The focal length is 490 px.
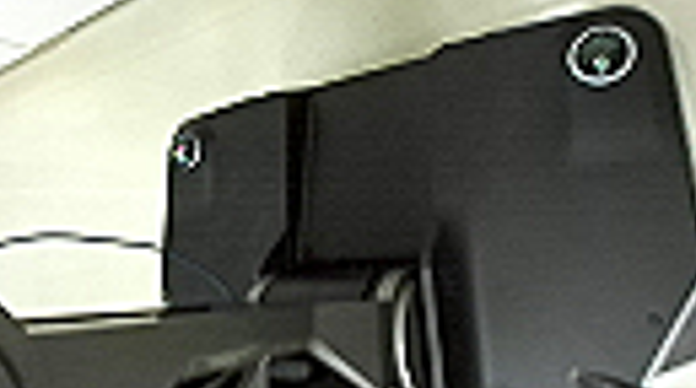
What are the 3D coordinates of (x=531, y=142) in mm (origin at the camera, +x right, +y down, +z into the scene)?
(175, -49, 459)

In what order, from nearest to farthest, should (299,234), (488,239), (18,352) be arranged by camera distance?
(18,352), (488,239), (299,234)

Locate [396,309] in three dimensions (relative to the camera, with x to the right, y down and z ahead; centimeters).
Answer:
(4.5, 10.7, 45.5)

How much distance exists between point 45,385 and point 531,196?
0.393 m

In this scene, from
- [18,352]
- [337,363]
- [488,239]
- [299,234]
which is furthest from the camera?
[299,234]

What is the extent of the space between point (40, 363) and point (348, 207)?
16.25 inches

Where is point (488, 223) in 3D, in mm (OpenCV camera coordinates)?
(135, 28, 466)

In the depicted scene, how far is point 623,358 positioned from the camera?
411 mm

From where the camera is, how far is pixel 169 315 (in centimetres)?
27.7

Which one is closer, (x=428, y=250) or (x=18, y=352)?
(x=18, y=352)

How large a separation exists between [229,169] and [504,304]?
1.321 feet

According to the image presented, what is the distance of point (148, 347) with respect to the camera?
24.3 cm

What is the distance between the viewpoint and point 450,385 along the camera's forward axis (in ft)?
1.520

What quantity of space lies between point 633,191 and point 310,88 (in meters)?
0.423

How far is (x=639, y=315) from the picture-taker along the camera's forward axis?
40.7 centimetres

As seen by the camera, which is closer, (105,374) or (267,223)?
(105,374)

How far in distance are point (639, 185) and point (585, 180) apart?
4.3 centimetres

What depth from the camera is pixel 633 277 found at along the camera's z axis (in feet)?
1.348

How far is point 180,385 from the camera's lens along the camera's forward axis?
24.8 centimetres

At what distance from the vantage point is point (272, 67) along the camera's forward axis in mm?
983

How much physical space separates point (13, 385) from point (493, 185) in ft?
1.288

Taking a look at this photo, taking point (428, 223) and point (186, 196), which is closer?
point (428, 223)

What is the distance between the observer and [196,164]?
0.703 metres
